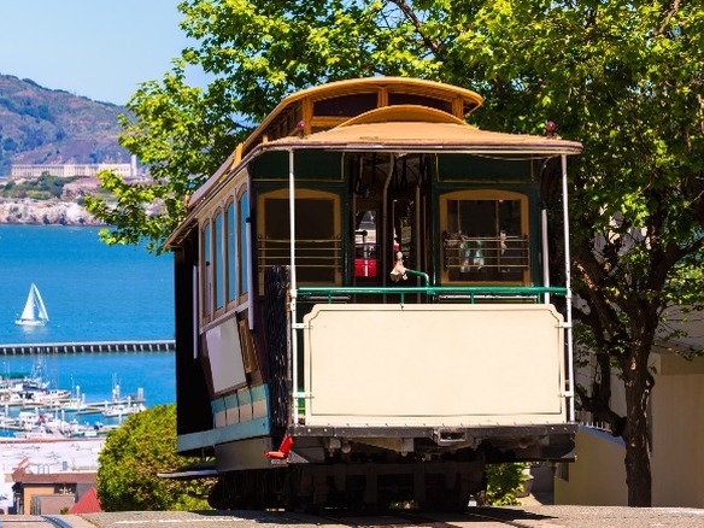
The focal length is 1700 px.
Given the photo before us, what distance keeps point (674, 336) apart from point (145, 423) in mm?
10399

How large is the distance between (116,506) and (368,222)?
1881 cm

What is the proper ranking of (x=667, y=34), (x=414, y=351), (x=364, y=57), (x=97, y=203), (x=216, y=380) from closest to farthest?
(x=414, y=351)
(x=216, y=380)
(x=667, y=34)
(x=364, y=57)
(x=97, y=203)

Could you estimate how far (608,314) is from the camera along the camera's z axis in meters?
26.5

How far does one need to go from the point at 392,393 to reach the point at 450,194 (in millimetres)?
2207

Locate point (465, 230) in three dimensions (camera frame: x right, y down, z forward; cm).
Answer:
(105, -31, 1565)

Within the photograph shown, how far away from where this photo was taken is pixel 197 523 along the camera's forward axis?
14199 millimetres

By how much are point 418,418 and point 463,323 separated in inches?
35.4

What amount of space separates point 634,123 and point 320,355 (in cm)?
983

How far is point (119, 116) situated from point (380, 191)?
17671 mm

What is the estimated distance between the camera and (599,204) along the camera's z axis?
885 inches

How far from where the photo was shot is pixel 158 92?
100 ft

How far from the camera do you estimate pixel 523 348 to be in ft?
47.9

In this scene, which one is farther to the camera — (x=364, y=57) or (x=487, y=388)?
(x=364, y=57)

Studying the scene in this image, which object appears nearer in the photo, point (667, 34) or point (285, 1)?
point (667, 34)

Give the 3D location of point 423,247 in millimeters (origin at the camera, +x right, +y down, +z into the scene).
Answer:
(664, -151, 15703)

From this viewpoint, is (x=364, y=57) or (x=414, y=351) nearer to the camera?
(x=414, y=351)

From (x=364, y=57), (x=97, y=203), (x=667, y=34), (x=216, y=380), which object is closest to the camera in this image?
(x=216, y=380)

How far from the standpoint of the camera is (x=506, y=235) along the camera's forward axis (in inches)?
616

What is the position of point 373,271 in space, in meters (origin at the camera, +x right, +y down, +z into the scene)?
(0.20, 0.07, 15.92)

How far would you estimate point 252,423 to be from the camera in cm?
1615

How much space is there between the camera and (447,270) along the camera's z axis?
51.1 feet

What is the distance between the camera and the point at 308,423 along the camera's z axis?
14208 millimetres
